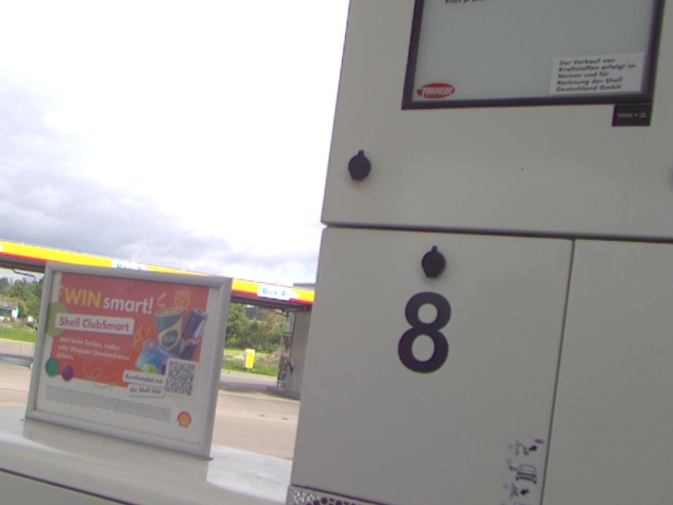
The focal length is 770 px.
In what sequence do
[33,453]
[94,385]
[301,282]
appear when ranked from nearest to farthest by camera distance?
[33,453], [94,385], [301,282]

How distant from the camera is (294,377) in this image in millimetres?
29277

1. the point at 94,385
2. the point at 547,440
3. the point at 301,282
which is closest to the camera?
the point at 94,385

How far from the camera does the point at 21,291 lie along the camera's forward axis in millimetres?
1311

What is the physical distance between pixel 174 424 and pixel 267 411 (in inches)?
265

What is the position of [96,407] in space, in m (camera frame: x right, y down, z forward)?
(-5.14, 3.20, 15.83)

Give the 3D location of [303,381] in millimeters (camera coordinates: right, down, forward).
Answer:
(-1242, 4600, 28272)

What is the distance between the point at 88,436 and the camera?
11.8 meters

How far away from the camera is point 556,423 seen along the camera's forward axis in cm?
2810

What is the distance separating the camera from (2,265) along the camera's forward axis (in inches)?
1107

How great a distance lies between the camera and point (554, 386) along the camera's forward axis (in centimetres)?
2848

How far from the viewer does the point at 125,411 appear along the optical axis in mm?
16036

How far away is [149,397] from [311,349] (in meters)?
8.82

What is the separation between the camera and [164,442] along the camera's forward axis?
1261 cm

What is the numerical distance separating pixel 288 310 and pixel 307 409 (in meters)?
7.98

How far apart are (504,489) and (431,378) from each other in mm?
14981

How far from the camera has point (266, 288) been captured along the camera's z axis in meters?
25.7

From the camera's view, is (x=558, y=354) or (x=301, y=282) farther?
(x=301, y=282)

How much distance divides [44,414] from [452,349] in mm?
21260

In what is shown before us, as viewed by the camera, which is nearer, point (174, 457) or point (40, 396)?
point (174, 457)

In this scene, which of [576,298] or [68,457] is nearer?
[68,457]

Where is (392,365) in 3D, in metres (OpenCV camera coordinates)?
(1.95, 3.88, 27.39)

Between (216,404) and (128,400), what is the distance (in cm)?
399
